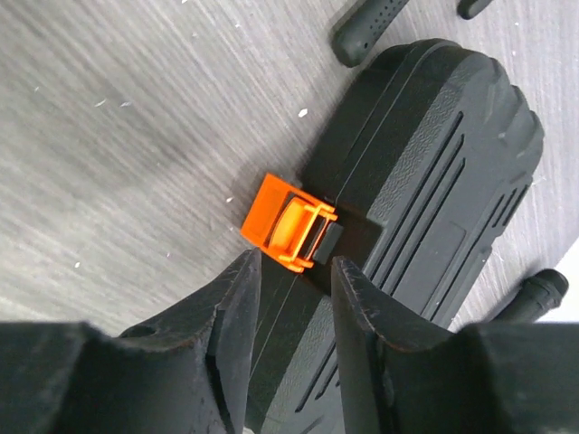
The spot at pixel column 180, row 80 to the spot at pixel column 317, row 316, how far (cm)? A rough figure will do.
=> Estimated: 13 cm.
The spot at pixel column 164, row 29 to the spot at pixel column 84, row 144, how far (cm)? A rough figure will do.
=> Estimated: 6 cm.
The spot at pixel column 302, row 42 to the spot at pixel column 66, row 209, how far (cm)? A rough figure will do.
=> Estimated: 14 cm.
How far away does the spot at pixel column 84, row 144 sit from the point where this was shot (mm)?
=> Maybe 162 mm.
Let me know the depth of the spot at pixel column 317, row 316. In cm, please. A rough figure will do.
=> Approximately 19 cm.
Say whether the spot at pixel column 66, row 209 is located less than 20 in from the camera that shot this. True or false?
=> True
